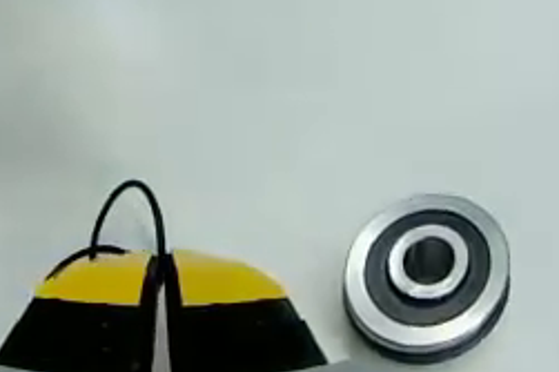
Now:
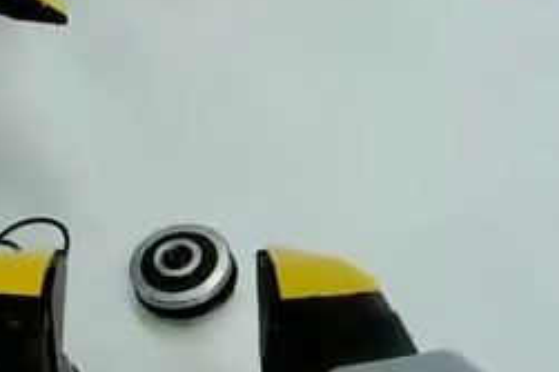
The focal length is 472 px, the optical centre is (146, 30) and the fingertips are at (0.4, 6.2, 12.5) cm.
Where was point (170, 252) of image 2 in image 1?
[416, 246]
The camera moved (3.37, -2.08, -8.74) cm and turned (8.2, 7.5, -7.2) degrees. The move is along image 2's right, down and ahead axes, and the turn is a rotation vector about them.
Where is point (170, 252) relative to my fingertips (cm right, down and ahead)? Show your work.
Match in image 1: (416, 246)
Lens distortion: too large to triangulate
Estimated depth ≈ 17.5 cm
Right of the camera ≈ 1.0 cm
Down from the camera ≈ 8.9 cm
From the fingertips = (right, down, depth) - fingertips = (1.0, 8.9, 17.5) - (0.4, 6.2, 12.5) = (0.6, 2.7, 5.0) cm
Would closing now pinch that exact spot? no
